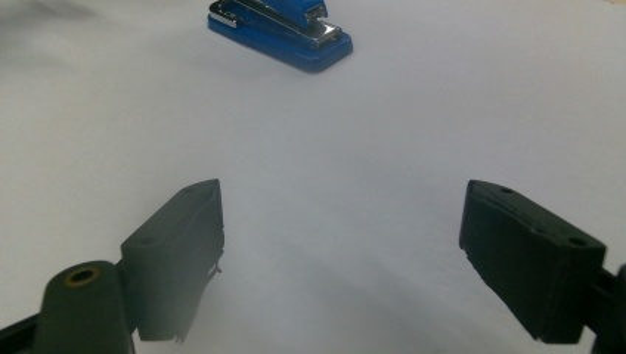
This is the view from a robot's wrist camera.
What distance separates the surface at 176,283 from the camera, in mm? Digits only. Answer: 67
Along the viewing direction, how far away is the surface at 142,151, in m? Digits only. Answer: 0.187
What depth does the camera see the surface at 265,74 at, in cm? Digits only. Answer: 23.3
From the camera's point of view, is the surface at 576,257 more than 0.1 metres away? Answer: no
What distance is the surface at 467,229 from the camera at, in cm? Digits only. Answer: 9.2
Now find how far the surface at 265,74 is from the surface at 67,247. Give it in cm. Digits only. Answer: 15.8
